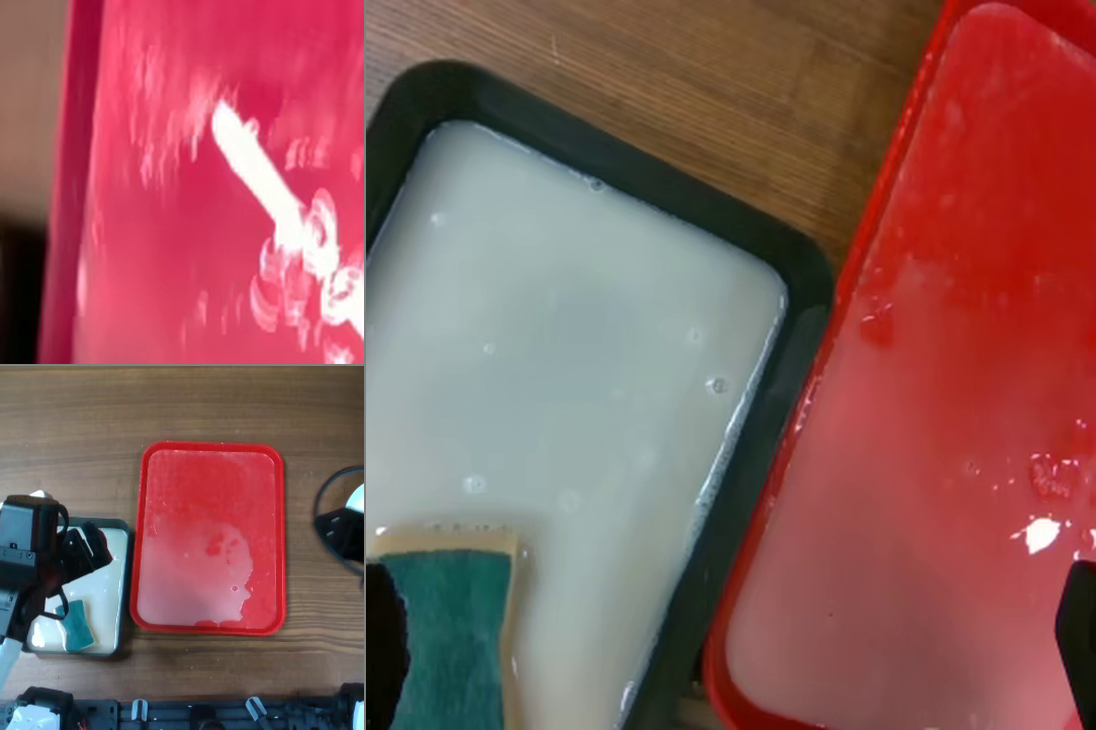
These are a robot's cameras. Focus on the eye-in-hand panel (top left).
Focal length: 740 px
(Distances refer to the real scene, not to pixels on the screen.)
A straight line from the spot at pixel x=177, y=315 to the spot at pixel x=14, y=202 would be sixteen centimetres long.
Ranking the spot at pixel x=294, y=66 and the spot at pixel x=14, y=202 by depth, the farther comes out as the spot at pixel x=14, y=202.
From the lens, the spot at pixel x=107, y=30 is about forty-seven centimetres away.
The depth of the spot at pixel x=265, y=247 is thirty-six centimetres.
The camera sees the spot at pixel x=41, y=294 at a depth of forty-six centimetres.
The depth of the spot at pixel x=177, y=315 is thirty-nine centimetres.
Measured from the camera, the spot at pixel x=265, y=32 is thirty-eight centimetres away.
